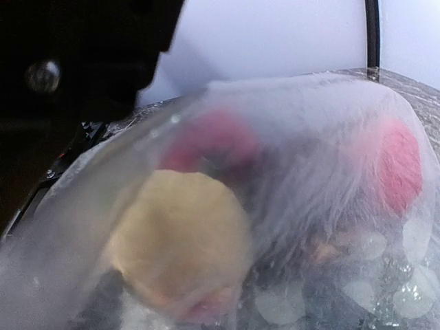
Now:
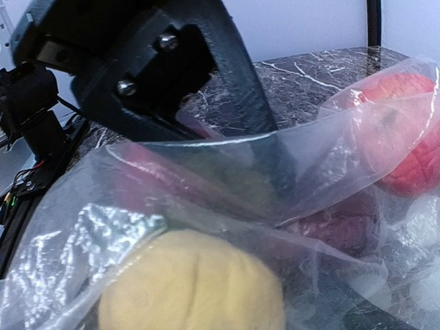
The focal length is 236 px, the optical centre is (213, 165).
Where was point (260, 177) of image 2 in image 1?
moved
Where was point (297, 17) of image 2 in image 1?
[302, 39]
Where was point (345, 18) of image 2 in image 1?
[346, 40]
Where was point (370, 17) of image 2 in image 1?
[370, 40]
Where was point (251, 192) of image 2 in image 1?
moved
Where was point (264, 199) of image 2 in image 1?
moved
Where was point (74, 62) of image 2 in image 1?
moved
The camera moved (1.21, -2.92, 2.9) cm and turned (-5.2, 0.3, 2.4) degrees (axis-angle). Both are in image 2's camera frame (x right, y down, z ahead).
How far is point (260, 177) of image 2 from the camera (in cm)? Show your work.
In image 1: it moved, so can't triangulate
Depth ≈ 7.6 cm
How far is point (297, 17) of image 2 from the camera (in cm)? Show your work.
In image 1: (302, 39)
Lens distortion: too large to triangulate
Depth ≈ 44.8 cm
